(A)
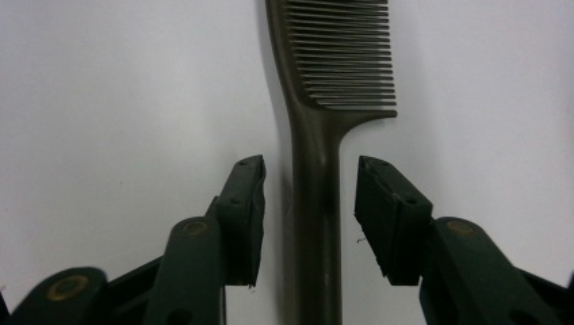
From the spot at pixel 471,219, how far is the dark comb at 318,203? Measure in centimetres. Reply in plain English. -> Measured point to point, the spot at pixel 471,219 and the dark comb at 318,203 are 8.8 centimetres apart.
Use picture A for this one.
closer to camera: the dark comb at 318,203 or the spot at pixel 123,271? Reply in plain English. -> The dark comb at 318,203 and the spot at pixel 123,271 differ in depth, and the closer of them is the dark comb at 318,203.
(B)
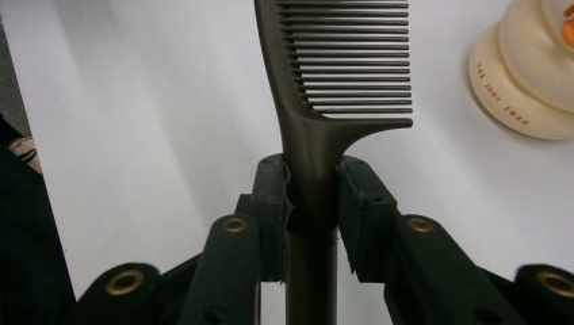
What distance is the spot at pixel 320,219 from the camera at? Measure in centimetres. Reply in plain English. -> The spot at pixel 320,219 is at a depth of 8.2 centimetres.
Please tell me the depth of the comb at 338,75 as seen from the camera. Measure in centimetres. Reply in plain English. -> The camera is separated from the comb at 338,75 by 8.1 centimetres.
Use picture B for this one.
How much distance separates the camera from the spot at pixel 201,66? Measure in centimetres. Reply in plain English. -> Seen from the camera, the spot at pixel 201,66 lies at a depth of 22.5 centimetres.
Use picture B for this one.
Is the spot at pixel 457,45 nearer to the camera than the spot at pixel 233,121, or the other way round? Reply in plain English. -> Of the spot at pixel 233,121 and the spot at pixel 457,45, nearest the camera position is the spot at pixel 233,121.
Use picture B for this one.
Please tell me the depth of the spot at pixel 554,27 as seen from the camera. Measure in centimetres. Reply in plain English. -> The camera sees the spot at pixel 554,27 at a depth of 15.9 centimetres.
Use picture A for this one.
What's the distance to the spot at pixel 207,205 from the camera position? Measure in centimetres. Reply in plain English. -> By my estimate, the spot at pixel 207,205 is 12.2 centimetres from the camera.
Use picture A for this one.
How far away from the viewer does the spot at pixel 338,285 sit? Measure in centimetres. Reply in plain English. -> The camera depth at the spot at pixel 338,285 is 9.7 centimetres.
